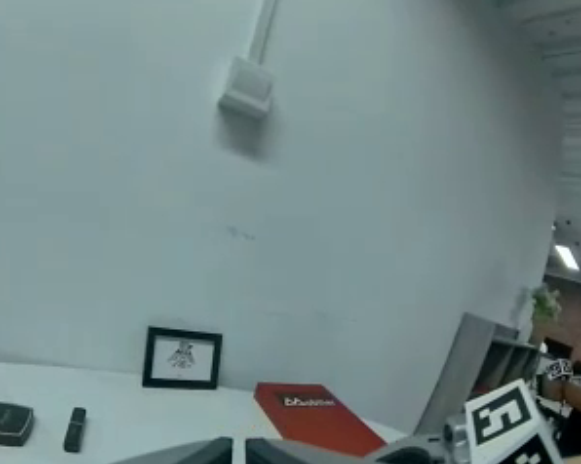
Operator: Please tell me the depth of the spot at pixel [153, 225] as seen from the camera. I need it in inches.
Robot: 19 in.
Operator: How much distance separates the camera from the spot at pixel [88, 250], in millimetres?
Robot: 431 mm.
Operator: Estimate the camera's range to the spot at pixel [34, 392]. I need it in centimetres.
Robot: 30 cm.
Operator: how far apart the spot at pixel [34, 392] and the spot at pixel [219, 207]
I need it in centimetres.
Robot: 46 cm.
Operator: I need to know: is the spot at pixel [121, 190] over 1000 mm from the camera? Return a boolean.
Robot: False
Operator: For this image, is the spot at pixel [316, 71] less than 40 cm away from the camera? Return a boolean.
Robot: False
